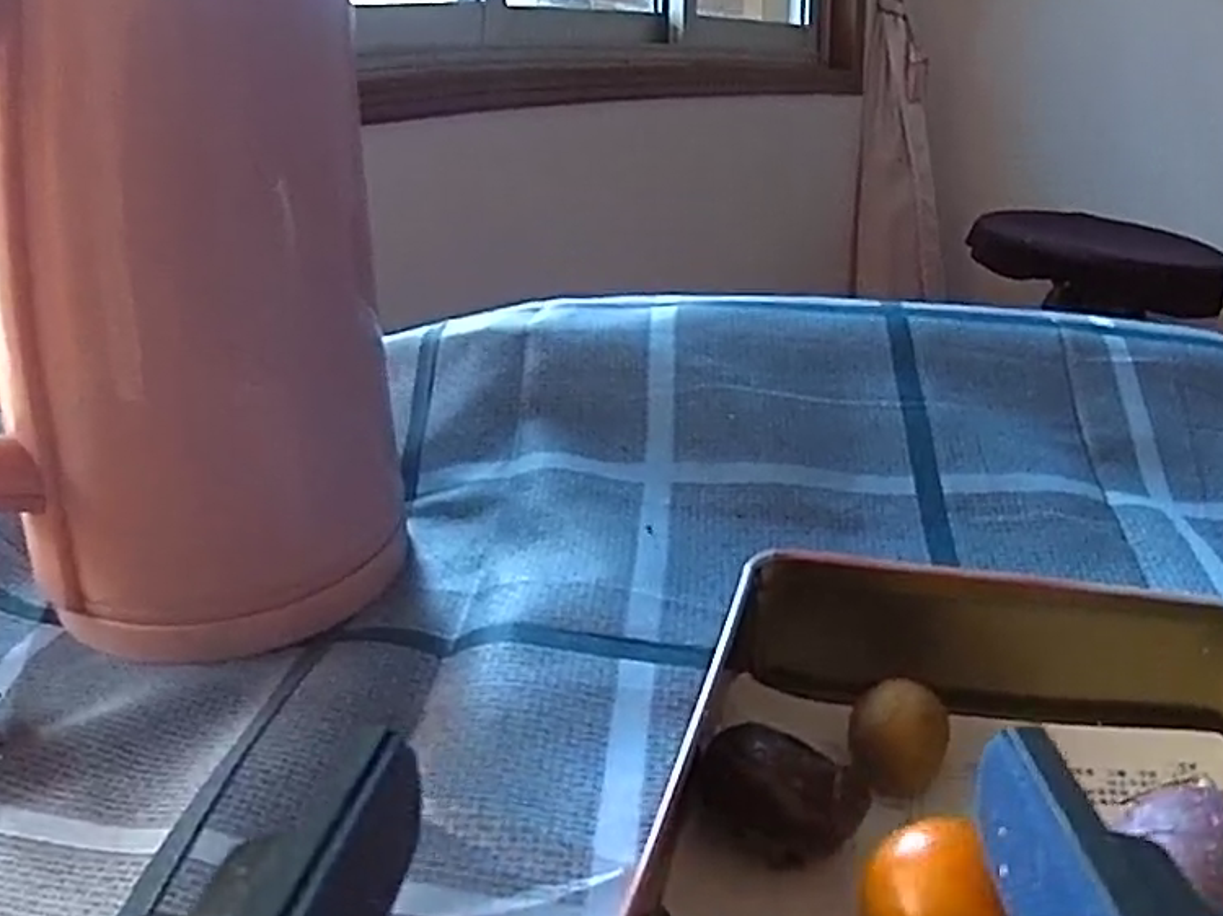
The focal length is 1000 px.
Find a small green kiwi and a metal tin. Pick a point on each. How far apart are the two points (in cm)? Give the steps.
Small green kiwi: pixel (899, 735), depth: about 23.5 cm
Metal tin: pixel (1018, 610), depth: about 25.0 cm
Difference in the image plane: about 4.5 cm
Depth difference = 25.0 - 23.5 = 1.5 cm
Straight-line distance = sqrt(difference in the image plane^2 + depth difference^2) = sqrt(4.5^2 + 1.5^2) = 4.7 cm
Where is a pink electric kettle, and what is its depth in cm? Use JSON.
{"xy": [137, 284], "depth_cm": 24.9}
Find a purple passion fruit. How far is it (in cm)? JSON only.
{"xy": [1222, 846], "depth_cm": 16.1}
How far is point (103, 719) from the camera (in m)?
0.24
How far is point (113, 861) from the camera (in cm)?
19.8
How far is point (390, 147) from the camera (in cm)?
119.6
